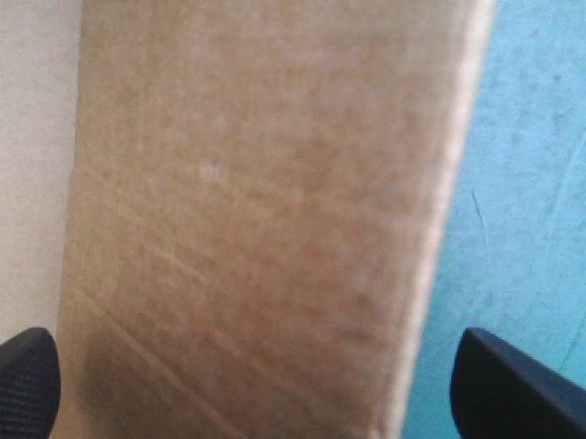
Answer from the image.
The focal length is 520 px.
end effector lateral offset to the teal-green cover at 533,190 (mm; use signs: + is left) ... -84
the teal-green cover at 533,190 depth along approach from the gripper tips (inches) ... 1.9
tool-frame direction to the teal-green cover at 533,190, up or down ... up
